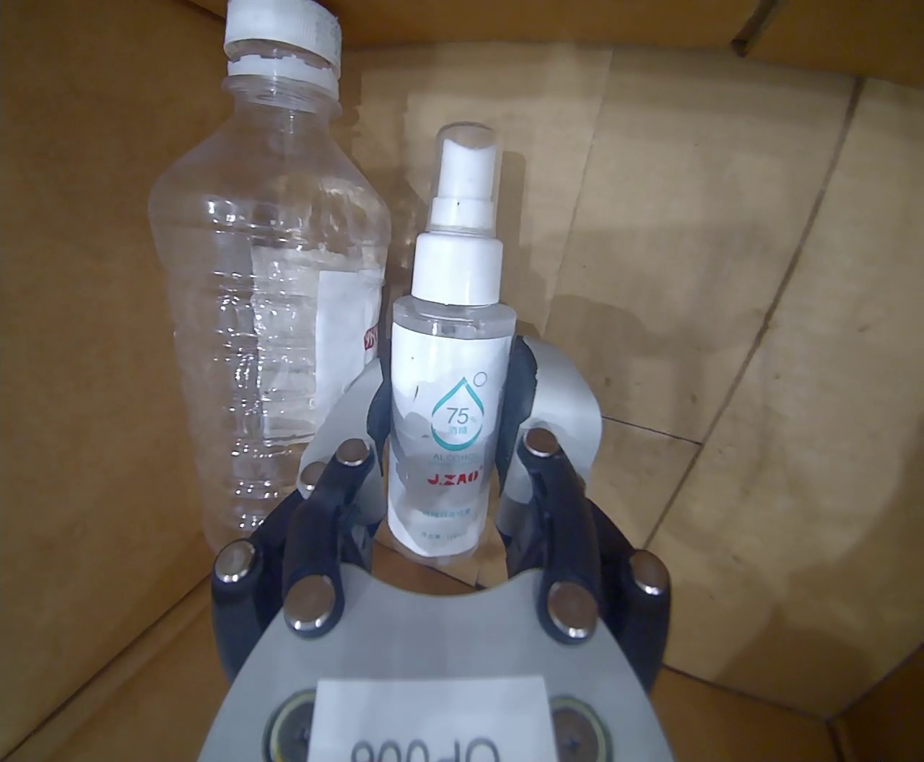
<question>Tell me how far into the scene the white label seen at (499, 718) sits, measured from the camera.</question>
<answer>About 4.4 cm.</answer>
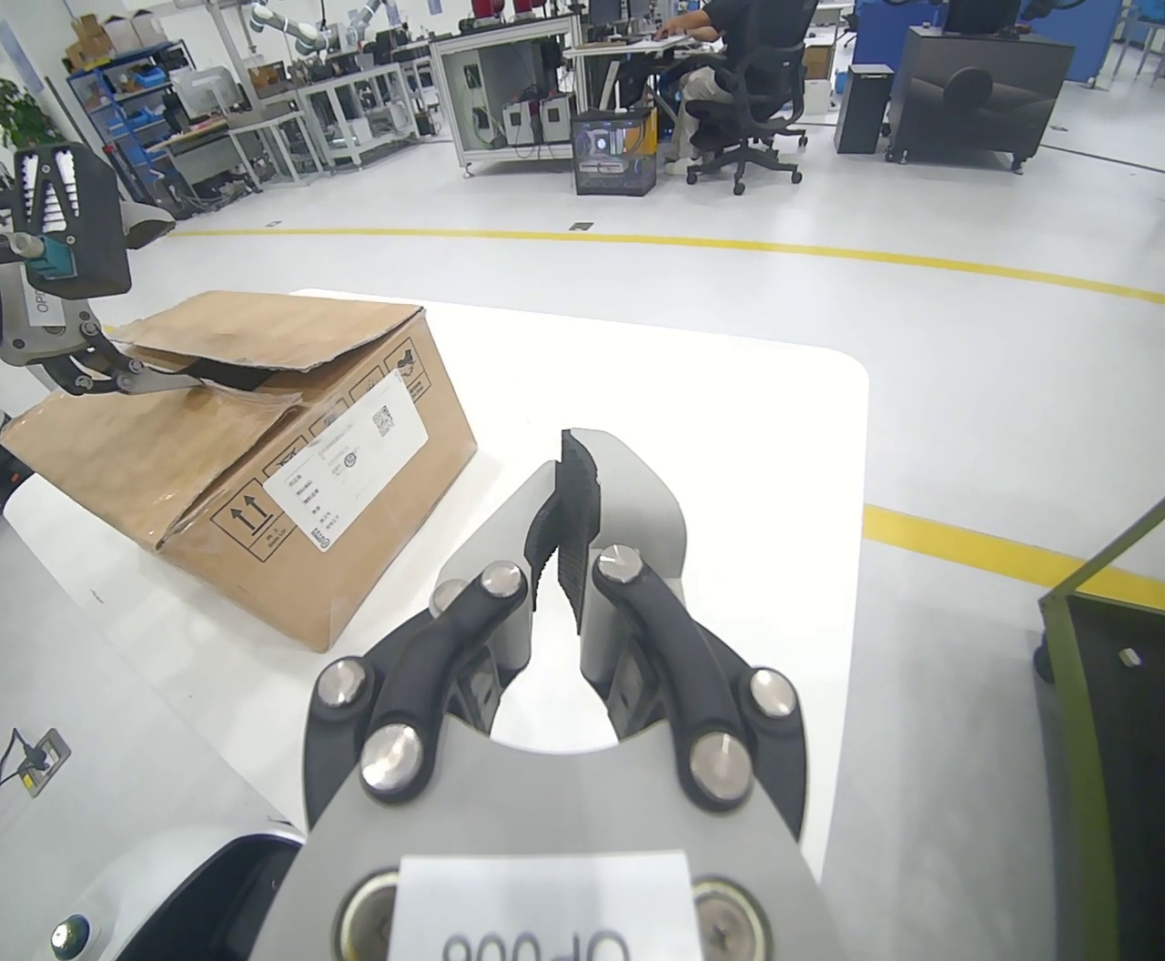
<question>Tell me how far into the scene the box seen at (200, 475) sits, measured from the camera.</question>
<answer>About 24.5 cm.</answer>
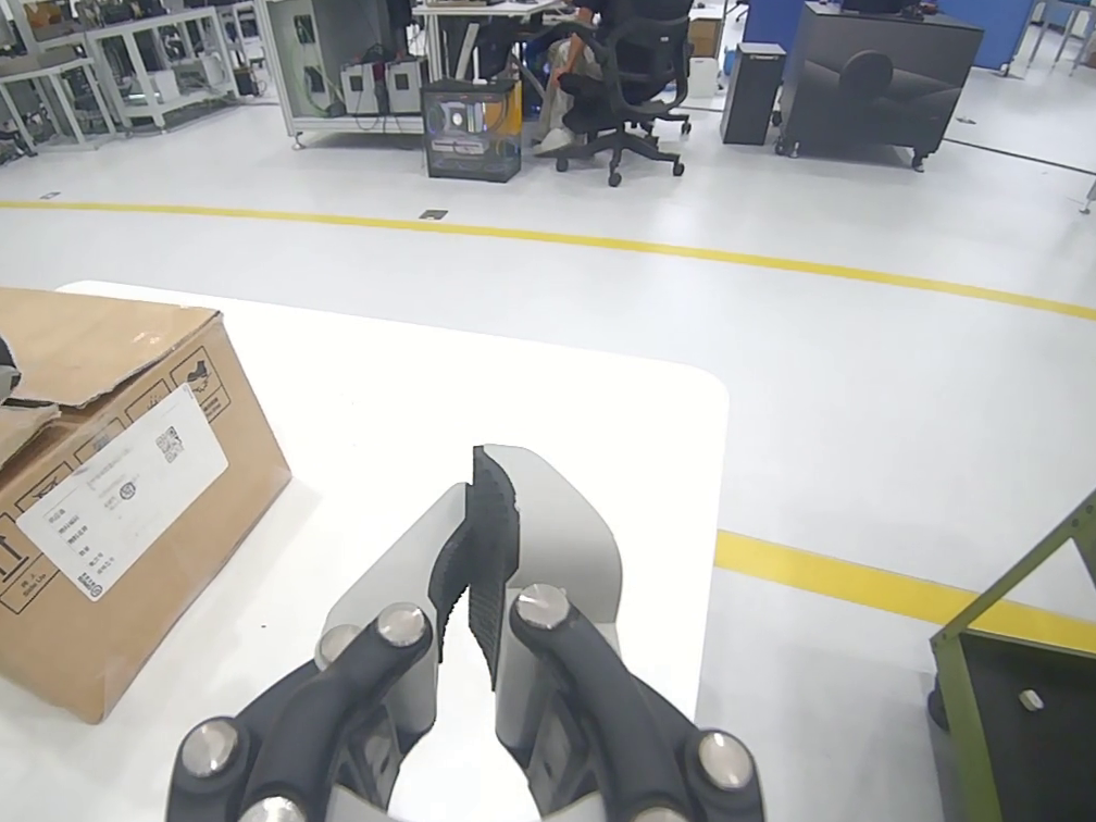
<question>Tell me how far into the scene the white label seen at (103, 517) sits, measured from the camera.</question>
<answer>About 31.1 cm.</answer>
